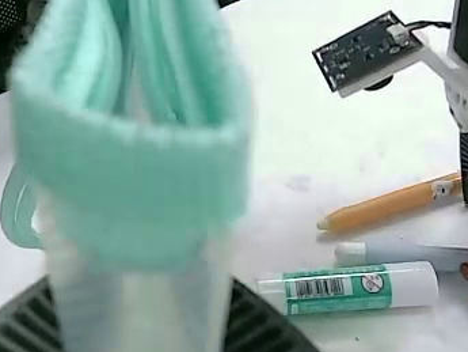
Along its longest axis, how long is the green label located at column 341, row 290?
0.05 m
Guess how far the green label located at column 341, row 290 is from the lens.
0.28 m
